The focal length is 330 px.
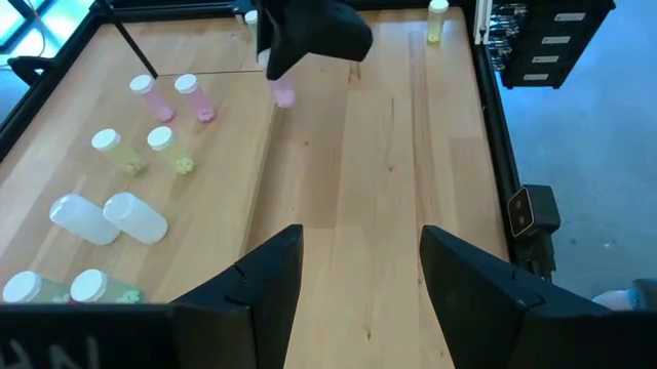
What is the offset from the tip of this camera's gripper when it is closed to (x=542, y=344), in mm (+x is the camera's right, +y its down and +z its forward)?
(24, 6, -57)

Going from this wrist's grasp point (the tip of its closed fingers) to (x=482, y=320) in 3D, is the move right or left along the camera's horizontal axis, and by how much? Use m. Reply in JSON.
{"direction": "right", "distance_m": 0.022}

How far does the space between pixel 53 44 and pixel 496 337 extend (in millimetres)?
850

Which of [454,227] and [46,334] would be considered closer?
[46,334]

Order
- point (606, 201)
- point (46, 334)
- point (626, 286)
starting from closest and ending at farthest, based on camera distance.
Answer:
point (46, 334) → point (626, 286) → point (606, 201)

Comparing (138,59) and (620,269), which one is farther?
(620,269)

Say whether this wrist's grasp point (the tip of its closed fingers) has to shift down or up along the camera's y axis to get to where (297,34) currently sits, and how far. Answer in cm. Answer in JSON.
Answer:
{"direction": "up", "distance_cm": 13.3}

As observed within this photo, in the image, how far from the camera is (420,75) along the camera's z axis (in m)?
0.510

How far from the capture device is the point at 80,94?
57.0 centimetres

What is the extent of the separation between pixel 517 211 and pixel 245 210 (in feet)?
0.953

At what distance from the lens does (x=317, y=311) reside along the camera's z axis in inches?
13.56

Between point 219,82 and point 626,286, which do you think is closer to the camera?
point 219,82

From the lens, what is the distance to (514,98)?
152.5 cm

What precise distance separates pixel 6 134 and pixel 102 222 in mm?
341

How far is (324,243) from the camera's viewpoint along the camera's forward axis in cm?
38.2

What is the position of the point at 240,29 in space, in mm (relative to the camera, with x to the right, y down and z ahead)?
(-171, -298, 622)

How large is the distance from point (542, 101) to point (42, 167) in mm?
1761

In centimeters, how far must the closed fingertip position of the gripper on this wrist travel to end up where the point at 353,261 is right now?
26.7

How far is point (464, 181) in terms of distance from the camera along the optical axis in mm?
408

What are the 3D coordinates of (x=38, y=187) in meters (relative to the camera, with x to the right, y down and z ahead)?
(-0.422, 0.000, 0.472)

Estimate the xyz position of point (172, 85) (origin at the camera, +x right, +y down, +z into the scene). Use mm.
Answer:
(-233, -150, 485)

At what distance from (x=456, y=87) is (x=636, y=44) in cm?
185.6

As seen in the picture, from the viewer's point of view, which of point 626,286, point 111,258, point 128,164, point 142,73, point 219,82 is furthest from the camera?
point 626,286

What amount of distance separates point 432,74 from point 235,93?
0.973ft

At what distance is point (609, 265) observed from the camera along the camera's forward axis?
3.623 ft

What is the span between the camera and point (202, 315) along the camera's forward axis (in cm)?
4.4

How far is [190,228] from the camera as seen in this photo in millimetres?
361
